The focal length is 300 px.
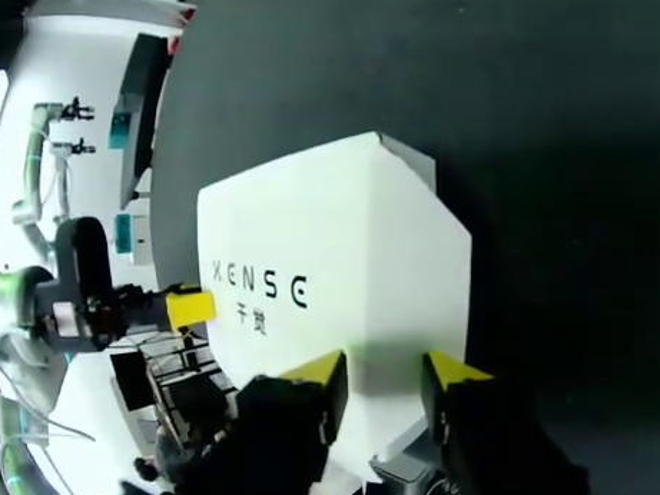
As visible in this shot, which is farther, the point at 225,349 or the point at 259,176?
the point at 225,349

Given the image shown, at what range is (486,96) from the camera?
10.8 cm

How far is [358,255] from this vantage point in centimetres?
11.2

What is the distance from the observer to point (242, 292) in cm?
19.2

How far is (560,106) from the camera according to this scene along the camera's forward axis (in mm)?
85

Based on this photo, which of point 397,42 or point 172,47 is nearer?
point 397,42

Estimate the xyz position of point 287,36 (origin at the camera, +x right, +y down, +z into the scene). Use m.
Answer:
(-0.046, -0.184, 0.216)

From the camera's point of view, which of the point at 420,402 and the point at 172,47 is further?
the point at 172,47

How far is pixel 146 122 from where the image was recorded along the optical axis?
41.57 inches

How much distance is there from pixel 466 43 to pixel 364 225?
10.5cm

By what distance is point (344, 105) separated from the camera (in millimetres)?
171

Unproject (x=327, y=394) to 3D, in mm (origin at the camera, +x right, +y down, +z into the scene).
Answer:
(-2, 46, 86)

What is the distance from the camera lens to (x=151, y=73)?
1009mm

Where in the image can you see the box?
(332, 259)

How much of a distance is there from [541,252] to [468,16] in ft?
0.40

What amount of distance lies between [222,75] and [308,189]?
0.971 ft

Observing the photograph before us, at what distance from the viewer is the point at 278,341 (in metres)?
0.16

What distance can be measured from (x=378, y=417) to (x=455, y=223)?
89 millimetres
